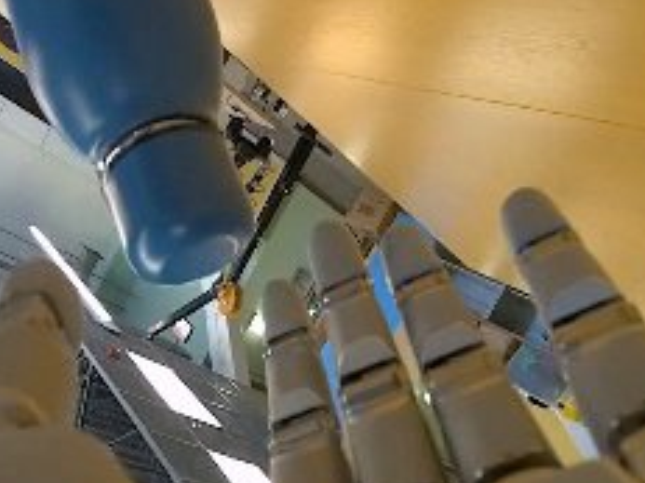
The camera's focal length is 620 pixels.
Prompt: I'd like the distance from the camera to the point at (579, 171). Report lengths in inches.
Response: The camera is 30.8 inches from the point at (579, 171).

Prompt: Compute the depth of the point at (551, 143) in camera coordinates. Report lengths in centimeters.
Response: I'd estimate 76.0 centimeters.

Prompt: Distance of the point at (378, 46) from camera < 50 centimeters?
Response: No.

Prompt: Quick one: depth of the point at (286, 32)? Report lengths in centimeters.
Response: 92.9 centimeters.

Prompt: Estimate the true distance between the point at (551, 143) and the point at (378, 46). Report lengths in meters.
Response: ~0.225 meters

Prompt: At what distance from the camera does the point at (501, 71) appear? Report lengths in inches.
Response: About 26.9 inches.

